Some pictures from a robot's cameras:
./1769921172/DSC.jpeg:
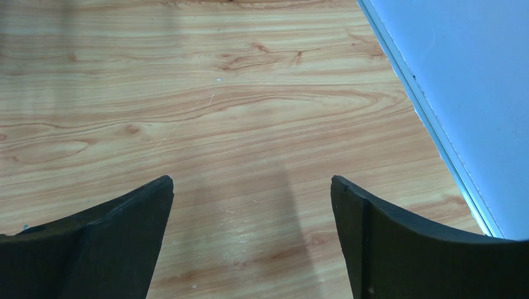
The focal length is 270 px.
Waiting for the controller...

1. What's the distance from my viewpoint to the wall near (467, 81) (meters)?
0.291 m.
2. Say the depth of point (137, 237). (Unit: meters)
0.107 m.
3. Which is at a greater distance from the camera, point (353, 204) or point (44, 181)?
Point (44, 181).
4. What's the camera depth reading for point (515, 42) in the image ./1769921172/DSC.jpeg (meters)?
0.247 m.
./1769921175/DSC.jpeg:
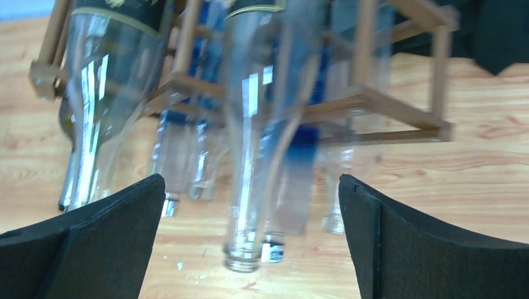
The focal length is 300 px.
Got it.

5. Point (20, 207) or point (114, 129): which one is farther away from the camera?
Point (20, 207).
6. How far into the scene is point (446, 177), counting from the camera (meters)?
0.407 m.
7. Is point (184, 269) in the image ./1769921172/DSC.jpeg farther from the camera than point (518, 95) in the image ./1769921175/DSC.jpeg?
No.
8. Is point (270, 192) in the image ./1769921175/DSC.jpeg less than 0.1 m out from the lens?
No.
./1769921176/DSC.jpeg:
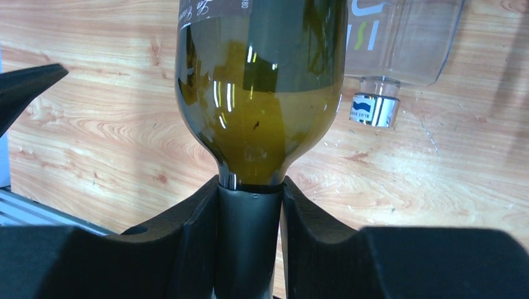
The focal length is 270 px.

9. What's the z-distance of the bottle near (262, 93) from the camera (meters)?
0.101 m.
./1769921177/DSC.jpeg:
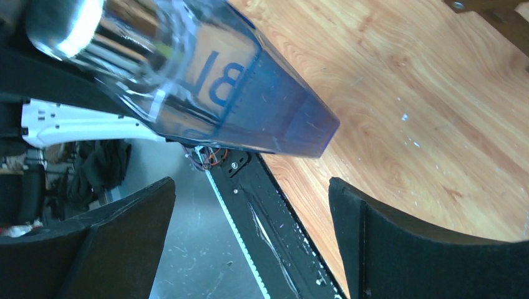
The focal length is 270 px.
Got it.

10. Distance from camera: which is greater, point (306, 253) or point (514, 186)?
Point (306, 253).
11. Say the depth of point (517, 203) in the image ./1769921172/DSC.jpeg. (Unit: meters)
0.268 m.
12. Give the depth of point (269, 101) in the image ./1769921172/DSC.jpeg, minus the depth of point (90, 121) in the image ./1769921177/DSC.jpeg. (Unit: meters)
-0.170 m.
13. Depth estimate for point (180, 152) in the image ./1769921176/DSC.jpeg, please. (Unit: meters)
0.361 m.
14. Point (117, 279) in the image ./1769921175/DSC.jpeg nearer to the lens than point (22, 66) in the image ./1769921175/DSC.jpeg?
Yes.
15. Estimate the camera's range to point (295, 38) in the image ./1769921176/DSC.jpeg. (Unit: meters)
0.100 m.
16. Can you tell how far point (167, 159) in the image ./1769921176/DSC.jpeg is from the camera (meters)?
0.370 m.
